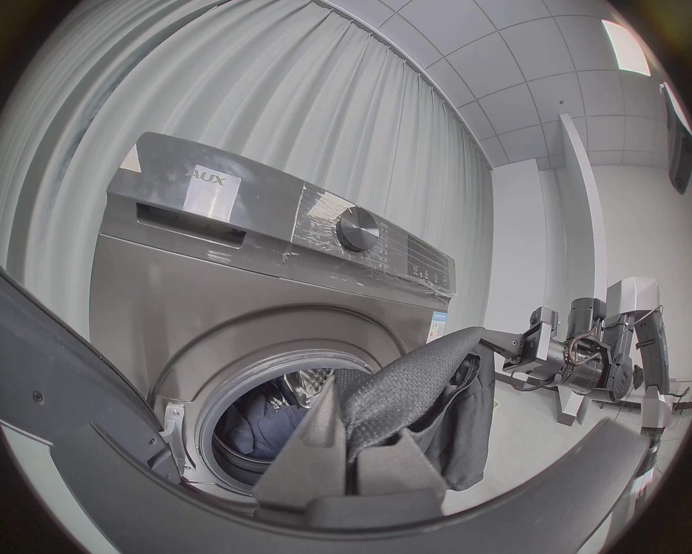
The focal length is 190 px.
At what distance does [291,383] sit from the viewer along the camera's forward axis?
505mm

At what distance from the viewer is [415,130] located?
3.818 feet

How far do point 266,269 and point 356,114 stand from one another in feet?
3.90

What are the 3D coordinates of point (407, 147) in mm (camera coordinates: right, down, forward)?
(430, -889, 1111)

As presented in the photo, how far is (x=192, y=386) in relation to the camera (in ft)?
0.53

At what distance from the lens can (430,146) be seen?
4.144 feet

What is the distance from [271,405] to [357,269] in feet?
1.67

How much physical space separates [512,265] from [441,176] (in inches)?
61.75

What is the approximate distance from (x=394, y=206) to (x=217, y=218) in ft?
3.42

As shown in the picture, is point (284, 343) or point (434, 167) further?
point (434, 167)

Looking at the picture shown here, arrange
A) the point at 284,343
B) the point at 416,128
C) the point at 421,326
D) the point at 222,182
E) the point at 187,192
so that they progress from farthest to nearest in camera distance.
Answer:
the point at 416,128
the point at 421,326
the point at 284,343
the point at 222,182
the point at 187,192

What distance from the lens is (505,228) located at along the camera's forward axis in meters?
2.00

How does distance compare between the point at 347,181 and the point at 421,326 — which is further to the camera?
the point at 347,181

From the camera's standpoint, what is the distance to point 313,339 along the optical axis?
240 millimetres

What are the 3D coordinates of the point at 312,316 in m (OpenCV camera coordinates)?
(-0.043, 0.052, 0.236)

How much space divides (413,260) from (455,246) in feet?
4.68

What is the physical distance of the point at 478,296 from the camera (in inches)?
72.17

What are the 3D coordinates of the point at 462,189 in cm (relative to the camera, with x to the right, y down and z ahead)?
(114.9, -84.7, 156.2)

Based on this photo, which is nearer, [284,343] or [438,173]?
[284,343]

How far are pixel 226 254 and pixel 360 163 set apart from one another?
3.152 feet

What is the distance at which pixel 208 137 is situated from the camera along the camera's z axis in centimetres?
50.9

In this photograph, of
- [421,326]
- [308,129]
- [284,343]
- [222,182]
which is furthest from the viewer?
[308,129]

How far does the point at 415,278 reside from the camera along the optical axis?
1.002 feet
